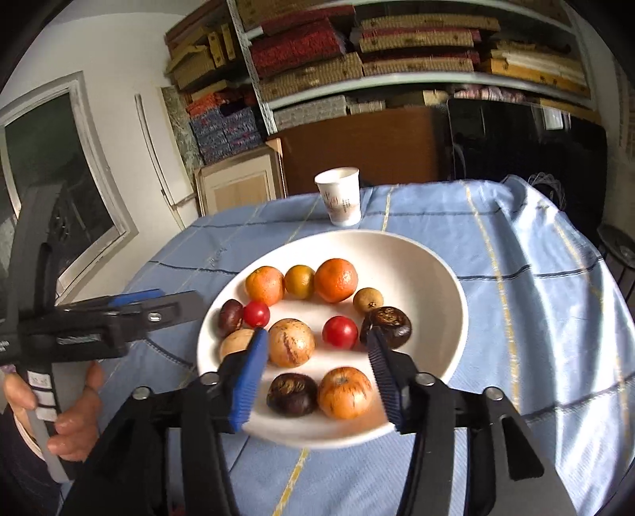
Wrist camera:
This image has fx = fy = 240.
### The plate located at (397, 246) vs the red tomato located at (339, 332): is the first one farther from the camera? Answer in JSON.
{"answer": true}

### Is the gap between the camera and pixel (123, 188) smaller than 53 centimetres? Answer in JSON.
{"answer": false}

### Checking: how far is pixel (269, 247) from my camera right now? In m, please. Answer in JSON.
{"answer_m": 0.417}

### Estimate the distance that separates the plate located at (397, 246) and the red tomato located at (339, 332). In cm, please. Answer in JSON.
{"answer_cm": 13.3}

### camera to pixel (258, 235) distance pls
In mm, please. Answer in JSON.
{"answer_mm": 465}

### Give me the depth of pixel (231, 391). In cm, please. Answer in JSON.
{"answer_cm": 7.2}

